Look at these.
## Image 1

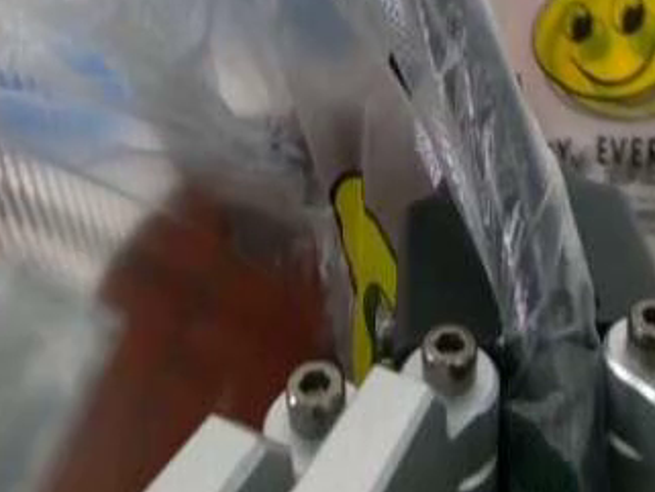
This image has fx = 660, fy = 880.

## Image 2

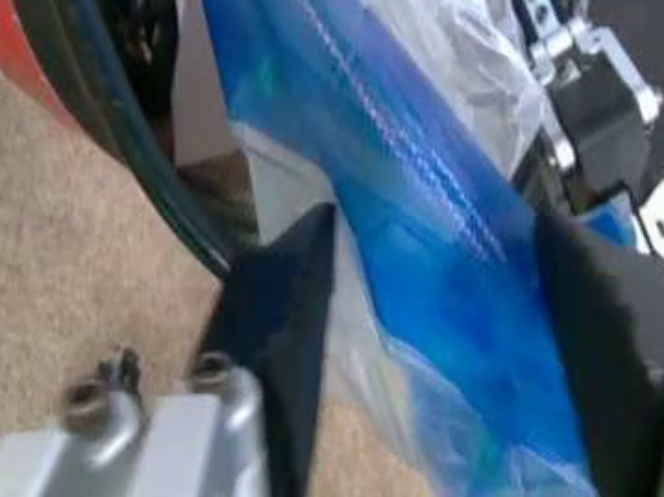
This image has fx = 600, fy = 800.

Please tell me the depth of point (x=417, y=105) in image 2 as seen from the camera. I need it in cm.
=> 13.2 centimetres
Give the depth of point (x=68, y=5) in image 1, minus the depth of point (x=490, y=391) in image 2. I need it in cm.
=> 2.6 centimetres
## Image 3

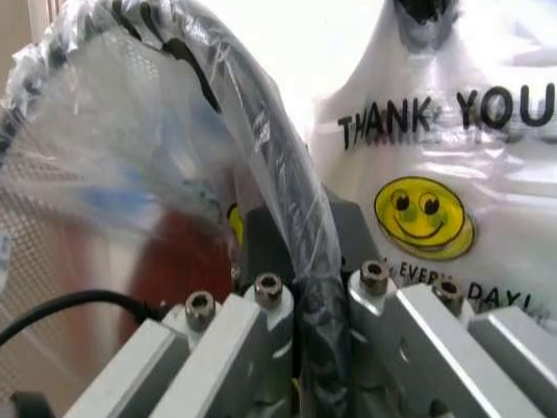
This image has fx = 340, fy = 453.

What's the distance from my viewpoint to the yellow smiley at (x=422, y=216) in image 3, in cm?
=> 39.6 centimetres
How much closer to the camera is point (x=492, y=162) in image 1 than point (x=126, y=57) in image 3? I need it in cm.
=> 4.0 centimetres
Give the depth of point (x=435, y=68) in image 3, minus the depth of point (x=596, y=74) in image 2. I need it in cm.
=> 14.2 centimetres
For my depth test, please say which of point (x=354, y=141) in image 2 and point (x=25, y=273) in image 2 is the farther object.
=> point (x=25, y=273) in image 2
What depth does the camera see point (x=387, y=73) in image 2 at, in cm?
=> 13.2 centimetres
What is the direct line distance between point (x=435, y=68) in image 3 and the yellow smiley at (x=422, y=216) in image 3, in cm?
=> 12.3 centimetres
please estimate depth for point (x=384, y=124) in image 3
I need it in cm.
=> 42.2 centimetres
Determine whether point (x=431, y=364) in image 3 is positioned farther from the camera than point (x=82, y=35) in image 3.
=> no
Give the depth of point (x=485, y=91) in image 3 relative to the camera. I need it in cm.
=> 33.7 centimetres
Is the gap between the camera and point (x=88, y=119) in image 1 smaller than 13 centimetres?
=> no
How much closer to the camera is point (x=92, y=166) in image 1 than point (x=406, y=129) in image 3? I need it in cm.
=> 20.7 centimetres
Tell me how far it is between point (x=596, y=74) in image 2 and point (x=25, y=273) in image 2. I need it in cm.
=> 40.0 centimetres
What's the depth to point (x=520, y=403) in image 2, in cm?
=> 14.4 centimetres
